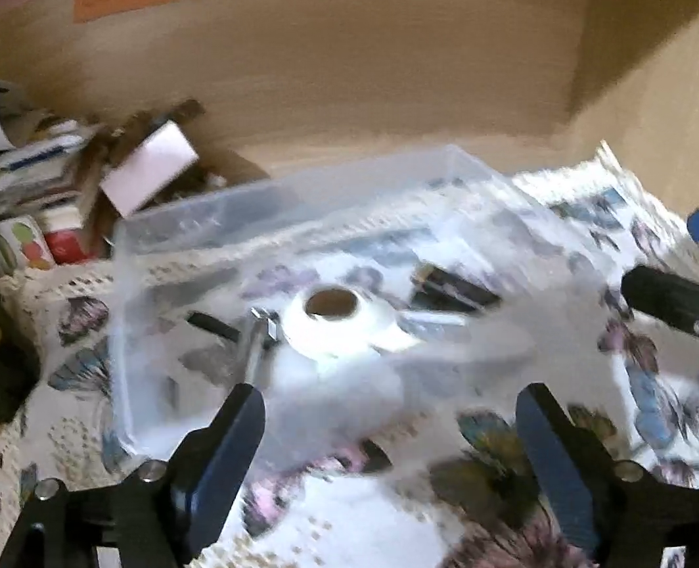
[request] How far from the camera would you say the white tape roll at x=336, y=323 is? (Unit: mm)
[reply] ~213 mm
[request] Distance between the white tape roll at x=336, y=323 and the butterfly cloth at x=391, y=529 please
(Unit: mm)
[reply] ~109 mm
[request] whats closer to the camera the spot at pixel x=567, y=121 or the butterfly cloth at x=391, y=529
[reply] the butterfly cloth at x=391, y=529
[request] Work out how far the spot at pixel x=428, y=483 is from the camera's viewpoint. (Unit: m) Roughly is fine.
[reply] ~0.18 m
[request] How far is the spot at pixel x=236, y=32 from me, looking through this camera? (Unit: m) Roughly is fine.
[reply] ~0.28 m
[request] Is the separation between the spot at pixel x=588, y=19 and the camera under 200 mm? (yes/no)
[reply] no
